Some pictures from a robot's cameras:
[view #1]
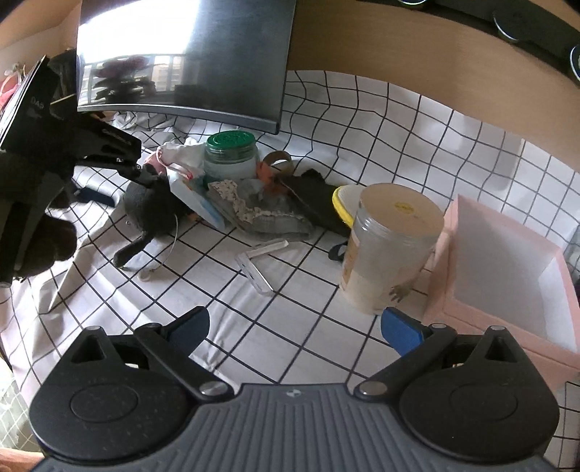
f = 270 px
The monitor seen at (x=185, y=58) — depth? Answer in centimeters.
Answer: 34.0 centimetres
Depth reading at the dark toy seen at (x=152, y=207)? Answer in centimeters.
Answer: 26.5 centimetres
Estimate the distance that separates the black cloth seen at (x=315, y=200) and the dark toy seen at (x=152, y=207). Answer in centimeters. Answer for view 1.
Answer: 19.1 centimetres
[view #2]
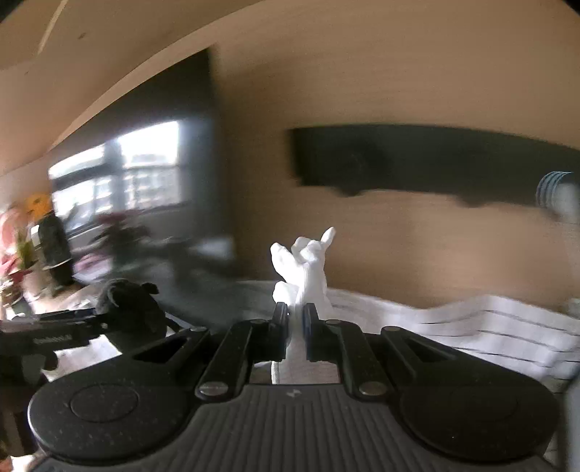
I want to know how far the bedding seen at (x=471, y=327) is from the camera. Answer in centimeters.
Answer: 33.7 centimetres
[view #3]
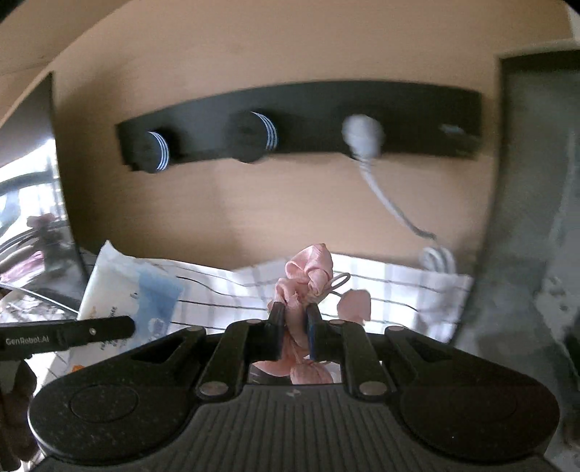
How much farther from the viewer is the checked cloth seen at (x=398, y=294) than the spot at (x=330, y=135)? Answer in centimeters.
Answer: 5.8 centimetres
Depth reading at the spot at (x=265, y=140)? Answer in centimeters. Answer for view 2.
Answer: 38.9 centimetres
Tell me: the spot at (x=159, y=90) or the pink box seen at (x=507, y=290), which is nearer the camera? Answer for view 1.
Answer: the pink box seen at (x=507, y=290)
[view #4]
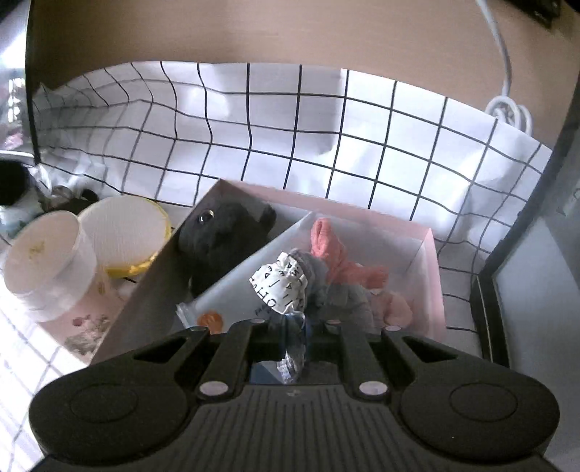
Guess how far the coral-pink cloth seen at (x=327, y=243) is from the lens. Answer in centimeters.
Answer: 17.6 centimetres
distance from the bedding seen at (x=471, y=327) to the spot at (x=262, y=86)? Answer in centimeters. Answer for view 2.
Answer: 47.9 centimetres
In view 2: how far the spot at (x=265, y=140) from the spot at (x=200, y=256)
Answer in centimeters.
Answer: 19.7 centimetres
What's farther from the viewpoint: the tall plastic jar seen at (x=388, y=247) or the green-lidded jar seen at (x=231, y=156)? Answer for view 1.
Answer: the green-lidded jar
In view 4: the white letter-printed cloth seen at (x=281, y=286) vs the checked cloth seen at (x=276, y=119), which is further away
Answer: the checked cloth
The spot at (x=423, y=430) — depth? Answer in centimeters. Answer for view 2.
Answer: 3.9 centimetres
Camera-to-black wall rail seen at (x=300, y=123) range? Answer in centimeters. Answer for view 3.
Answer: 26.6 centimetres
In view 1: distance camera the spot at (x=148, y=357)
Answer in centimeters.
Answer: 6.6 centimetres
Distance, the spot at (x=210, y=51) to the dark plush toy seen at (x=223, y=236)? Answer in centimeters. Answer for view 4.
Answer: 21.8 centimetres
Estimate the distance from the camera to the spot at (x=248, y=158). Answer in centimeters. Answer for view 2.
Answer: 41.7 centimetres
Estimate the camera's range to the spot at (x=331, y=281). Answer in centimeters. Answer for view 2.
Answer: 43.9 centimetres
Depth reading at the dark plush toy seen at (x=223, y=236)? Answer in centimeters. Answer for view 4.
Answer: 17.0 centimetres
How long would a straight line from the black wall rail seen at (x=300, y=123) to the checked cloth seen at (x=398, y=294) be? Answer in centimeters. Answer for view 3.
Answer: 23.5 centimetres
